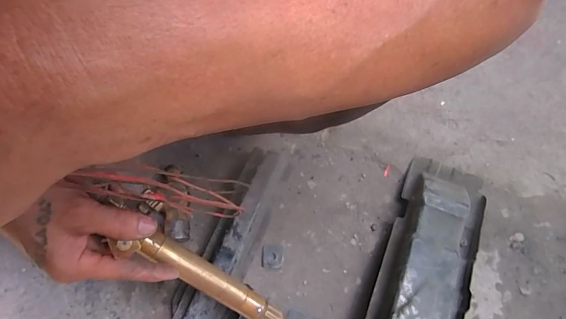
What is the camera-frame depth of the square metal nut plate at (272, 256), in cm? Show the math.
Opposite edges: (272, 244), (272, 269)
Physical size across the line of sight ~ 3.8 cm
Size in pixels = 269 - 244 = 25 px
Focal length ~ 350 px
Distance = focal length * physical size / size in pixels = 350 * 3.8 / 25 = 53.2 cm
